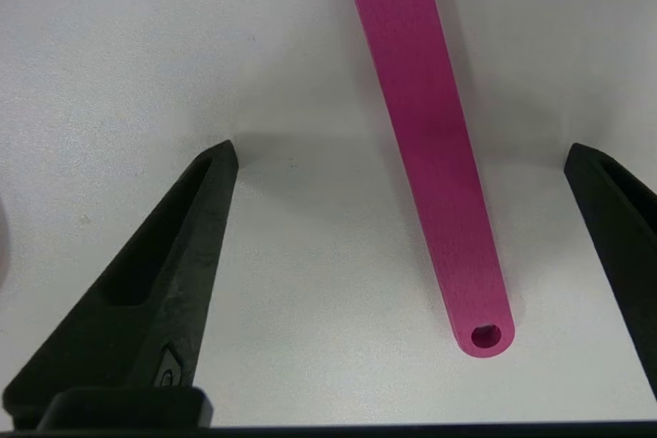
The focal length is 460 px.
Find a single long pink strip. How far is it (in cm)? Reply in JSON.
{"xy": [429, 153], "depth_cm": 11.9}
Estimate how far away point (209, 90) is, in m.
0.119
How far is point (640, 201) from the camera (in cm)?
9.7
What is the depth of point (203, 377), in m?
0.150
